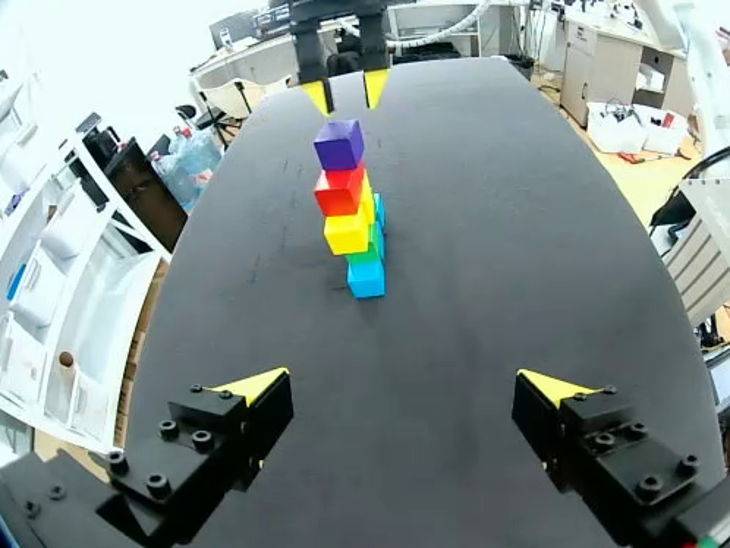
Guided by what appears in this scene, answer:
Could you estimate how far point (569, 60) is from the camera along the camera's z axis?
4.501ft

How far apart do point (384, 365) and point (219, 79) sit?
3.59 m

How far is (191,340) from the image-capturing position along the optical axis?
1.102ft

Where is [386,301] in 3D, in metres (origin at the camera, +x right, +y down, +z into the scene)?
(0.021, 0.027, 0.308)

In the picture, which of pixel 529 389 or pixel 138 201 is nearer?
pixel 529 389

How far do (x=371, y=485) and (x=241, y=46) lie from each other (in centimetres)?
302.5

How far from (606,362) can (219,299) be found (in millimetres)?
434

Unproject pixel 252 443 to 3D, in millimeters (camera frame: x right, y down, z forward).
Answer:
(-36, 53, 82)

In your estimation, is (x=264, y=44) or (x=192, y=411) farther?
(x=264, y=44)

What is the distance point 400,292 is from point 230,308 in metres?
0.20

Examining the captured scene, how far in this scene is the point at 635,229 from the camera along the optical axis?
0.27m

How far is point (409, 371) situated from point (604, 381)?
0.18m

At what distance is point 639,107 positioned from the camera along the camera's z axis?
124.2cm

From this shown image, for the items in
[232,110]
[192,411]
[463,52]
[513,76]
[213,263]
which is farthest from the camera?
[463,52]

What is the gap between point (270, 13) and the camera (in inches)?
72.22

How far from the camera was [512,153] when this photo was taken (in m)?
0.39

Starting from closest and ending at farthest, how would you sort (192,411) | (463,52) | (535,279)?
(192,411) < (535,279) < (463,52)

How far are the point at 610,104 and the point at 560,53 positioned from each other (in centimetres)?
88.2

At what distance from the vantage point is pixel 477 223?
0.34 metres

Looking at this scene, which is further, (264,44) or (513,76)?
(264,44)

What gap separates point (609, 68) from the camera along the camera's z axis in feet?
3.67

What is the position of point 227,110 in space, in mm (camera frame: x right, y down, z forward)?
(-995, -1117, 1793)

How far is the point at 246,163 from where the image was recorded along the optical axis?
537mm
